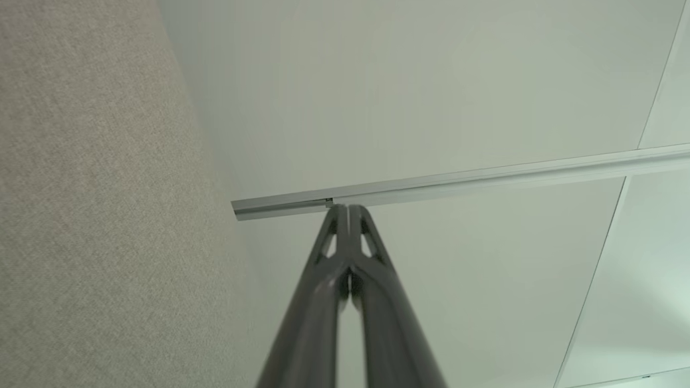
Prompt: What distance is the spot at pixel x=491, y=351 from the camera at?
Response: about 116.3 centimetres

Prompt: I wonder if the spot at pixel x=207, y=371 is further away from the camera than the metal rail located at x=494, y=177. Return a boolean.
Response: false

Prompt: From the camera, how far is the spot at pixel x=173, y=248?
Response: about 28.6 centimetres

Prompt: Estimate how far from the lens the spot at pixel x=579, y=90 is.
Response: about 68.9 centimetres

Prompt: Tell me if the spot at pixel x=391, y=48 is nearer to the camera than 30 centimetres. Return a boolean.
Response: false

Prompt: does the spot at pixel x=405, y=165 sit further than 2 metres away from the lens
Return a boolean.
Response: false

